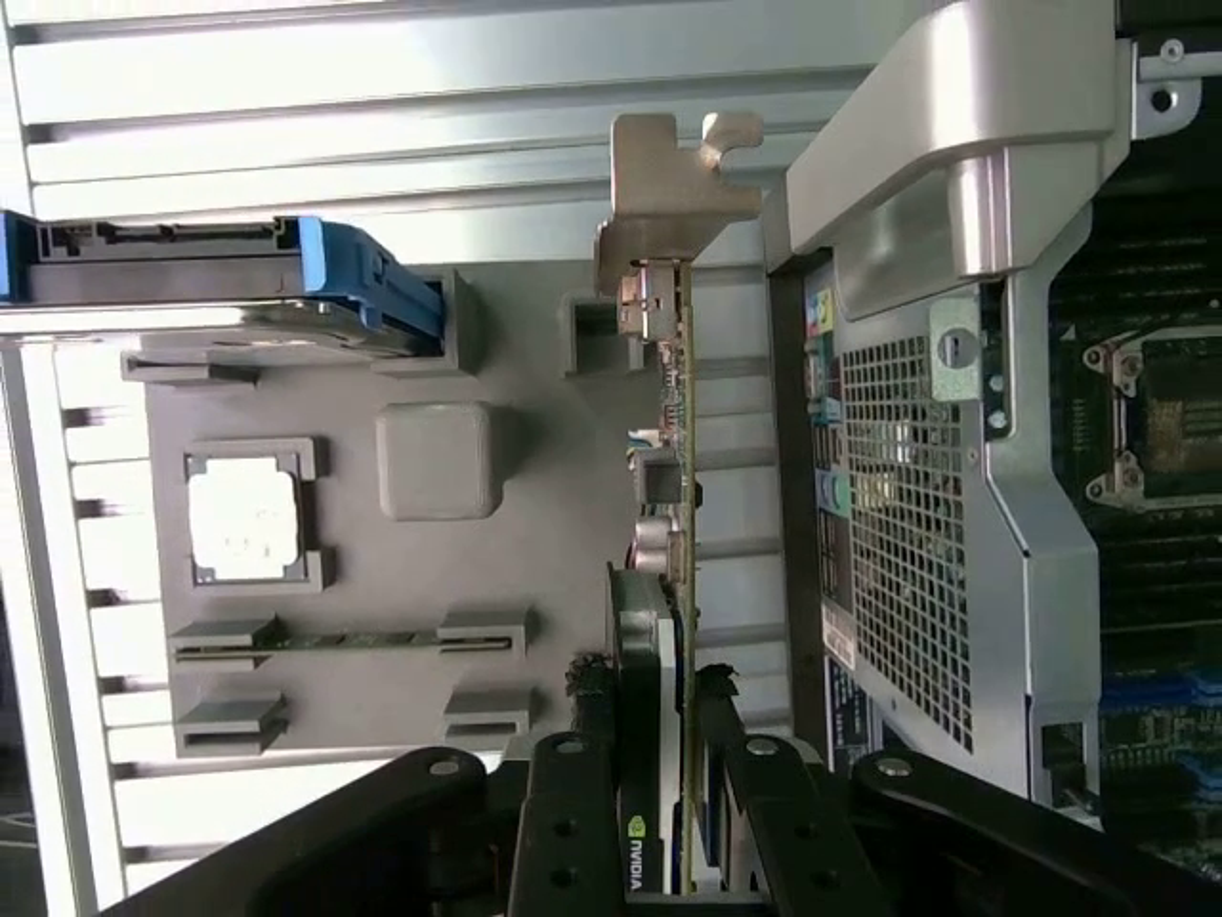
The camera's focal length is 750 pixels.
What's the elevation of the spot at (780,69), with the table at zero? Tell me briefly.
It's 0.0 cm up.

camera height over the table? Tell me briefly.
The camera is at 32.8 cm.

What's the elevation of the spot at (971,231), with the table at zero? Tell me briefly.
Its height is 15.7 cm.

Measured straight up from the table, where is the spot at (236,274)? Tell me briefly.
It's 15.7 cm up.

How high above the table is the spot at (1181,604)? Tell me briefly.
It's 1.7 cm up.

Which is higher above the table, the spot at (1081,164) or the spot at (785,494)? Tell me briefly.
The spot at (1081,164) is higher.

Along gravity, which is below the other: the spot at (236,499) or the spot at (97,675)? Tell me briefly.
It's the spot at (97,675).

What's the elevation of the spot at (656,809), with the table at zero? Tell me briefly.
It's 19.2 cm up.

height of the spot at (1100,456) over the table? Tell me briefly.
It's 1.7 cm up.

